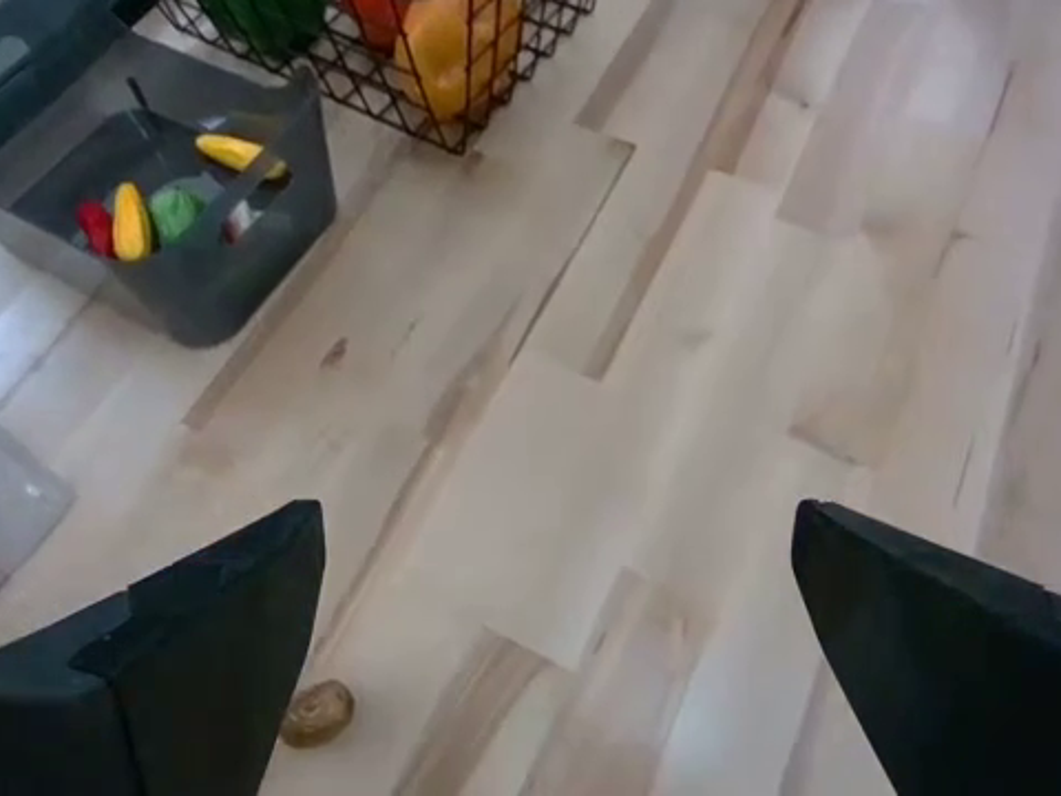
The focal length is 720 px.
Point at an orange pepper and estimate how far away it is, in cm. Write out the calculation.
Location: (454, 56)
Opposite edges: (396, 60), (513, 60)
Size in the image = 513 − 396 = 117 px
Real size ≈ 6.8 cm
Depth = focal length × real size ÷ size in the image = 720 × 6.8 ÷ 117 = 41.8 cm
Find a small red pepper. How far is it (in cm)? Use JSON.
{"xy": [96, 220], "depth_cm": 39.1}
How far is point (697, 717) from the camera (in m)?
0.282
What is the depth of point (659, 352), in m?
0.358
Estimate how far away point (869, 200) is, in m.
0.396
